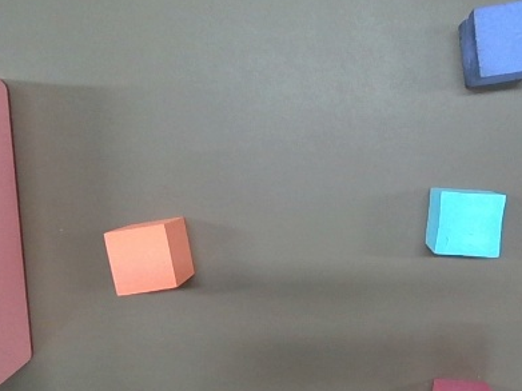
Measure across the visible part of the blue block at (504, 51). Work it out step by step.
Physical size ≈ 6.3 cm
Opposite edges: (498, 6), (508, 80)
Size in pixels = √((508 - 498)² + (80 - 6)²) = 75 px
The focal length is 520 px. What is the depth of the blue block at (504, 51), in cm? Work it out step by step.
Distance from the camera = focal length · physical size / size in pixels = 520 · 6.3 / 75 = 43.7 cm
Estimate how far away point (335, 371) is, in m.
0.569
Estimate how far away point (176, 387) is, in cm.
57.6
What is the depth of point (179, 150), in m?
0.527
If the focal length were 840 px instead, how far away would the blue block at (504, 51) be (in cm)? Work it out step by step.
Distance from the camera = focal length · physical size / size in pixels = 840 · 6.3 / 75 = 70.6 cm
